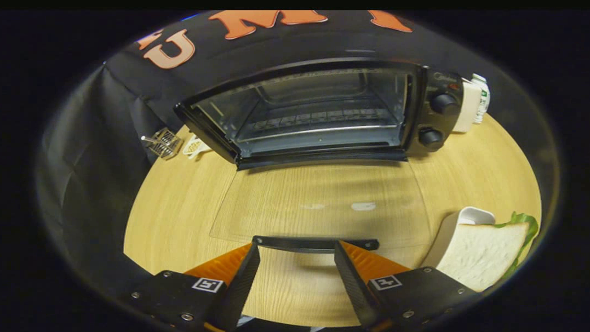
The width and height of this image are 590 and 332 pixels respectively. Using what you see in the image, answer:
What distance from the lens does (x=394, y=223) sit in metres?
0.199

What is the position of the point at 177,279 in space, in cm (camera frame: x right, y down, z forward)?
(-6.5, 6.8, 6.2)

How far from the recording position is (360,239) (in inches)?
7.12

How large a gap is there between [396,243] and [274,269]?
169 mm

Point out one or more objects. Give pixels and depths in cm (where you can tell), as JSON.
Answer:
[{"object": "small wire rack", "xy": [162, 143]}, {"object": "white plate", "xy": [469, 216]}, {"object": "white carton", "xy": [475, 104]}, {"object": "glass door", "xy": [324, 200]}, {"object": "black toaster oven", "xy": [324, 109]}, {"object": "wooden table", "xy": [176, 211], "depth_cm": 35.0}]

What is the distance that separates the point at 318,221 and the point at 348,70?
0.217m

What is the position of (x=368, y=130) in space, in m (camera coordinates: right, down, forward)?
(0.116, -0.067, 0.265)

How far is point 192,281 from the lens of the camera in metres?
0.063

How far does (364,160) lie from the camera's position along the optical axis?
27.7cm

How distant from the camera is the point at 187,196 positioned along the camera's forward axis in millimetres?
367

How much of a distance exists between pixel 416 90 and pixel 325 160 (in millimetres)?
194

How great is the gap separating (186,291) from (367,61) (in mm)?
245

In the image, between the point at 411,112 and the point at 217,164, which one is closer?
the point at 411,112

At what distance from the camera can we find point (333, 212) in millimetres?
236

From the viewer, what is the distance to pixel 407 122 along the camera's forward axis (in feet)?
0.628

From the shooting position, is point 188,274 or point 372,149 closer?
point 188,274

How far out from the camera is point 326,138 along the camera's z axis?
0.286 m

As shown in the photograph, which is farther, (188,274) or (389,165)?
(389,165)
